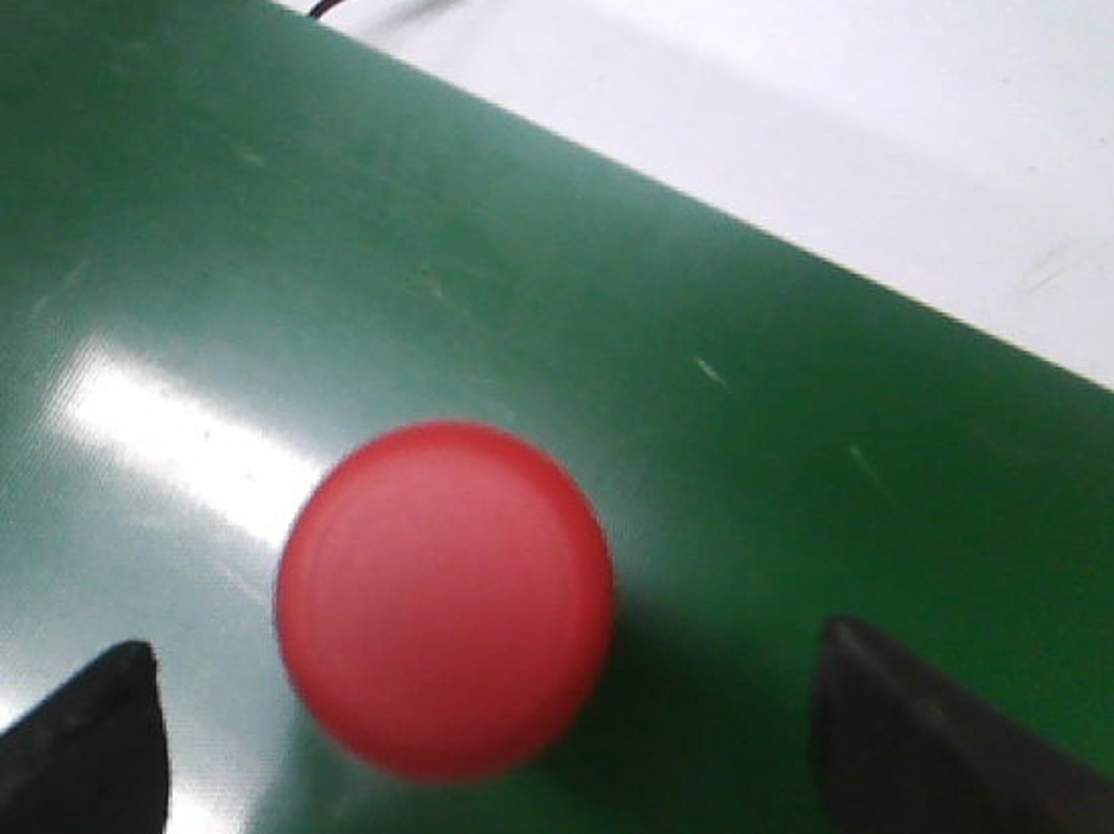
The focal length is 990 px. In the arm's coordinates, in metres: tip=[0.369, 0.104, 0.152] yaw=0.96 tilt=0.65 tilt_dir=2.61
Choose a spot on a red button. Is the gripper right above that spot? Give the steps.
Red button: at (443, 595)
Where the gripper would land: (500, 706)
Offset right in the image: about -0.004 m
Offset up in the image: about 0.012 m
Image right, in the arm's axes = (cos(yaw), sin(yaw)) = (cos(0.96), sin(0.96)) = (0.574, 0.819)
Image up, in the arm's axes = (-sin(yaw), cos(yaw)) = (-0.819, 0.574)
Move = offset right * image right + offset up * image up = -0.004 * (0.574, 0.819) + 0.012 * (-0.819, 0.574) = (-0.012, 0.004) m
Goal = tip + move = (0.369, 0.104) + (-0.012, 0.004) = (0.357, 0.108) m
Length of the move = sqrt((-0.012)^2 + 0.004^2) = 0.013 m
Lined up (within 0.02 m)? 0.013 < 0.02, so yes
